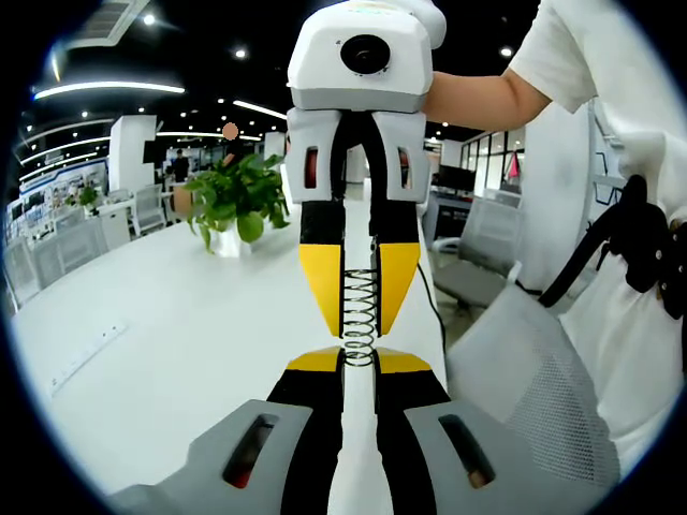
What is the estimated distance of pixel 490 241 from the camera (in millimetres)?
1390

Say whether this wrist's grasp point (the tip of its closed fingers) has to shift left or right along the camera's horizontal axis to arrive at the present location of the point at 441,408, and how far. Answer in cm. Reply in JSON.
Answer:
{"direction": "right", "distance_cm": 2.4}

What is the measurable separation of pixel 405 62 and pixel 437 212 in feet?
8.68

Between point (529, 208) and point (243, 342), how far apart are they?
8.383 feet

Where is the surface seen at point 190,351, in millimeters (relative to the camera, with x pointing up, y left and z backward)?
(-161, 261, -270)

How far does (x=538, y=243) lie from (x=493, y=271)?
0.88m

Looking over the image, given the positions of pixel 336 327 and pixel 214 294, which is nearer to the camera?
pixel 336 327

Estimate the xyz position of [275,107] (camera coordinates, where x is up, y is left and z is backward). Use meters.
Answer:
(3.629, 1.966, -4.678)

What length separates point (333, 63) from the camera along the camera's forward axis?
80mm

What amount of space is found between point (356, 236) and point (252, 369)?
0.67 metres

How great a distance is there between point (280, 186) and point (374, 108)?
0.55 meters

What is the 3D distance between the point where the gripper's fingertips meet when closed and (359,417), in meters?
0.18

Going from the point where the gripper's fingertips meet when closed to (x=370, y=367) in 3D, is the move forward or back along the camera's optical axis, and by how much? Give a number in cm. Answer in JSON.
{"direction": "forward", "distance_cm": 18.7}

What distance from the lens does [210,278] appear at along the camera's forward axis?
489 mm

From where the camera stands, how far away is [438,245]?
1.40 metres

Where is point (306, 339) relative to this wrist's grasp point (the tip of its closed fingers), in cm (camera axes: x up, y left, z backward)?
(-8.6, 8.0, -23.3)

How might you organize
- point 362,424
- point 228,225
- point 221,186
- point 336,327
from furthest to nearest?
point 228,225 > point 221,186 > point 362,424 > point 336,327

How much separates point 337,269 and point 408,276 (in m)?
0.04

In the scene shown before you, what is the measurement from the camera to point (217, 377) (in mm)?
242

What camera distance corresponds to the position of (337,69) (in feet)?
0.27

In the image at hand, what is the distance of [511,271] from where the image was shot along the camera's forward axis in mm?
1127

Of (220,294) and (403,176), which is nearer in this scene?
(403,176)

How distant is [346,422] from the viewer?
8.43 inches

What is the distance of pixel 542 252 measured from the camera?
1.62 meters

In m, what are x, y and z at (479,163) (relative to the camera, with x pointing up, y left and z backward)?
(2.139, -3.070, -4.636)

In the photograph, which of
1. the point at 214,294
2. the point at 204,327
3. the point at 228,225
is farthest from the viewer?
the point at 228,225

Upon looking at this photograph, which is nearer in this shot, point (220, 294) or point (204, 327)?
point (204, 327)
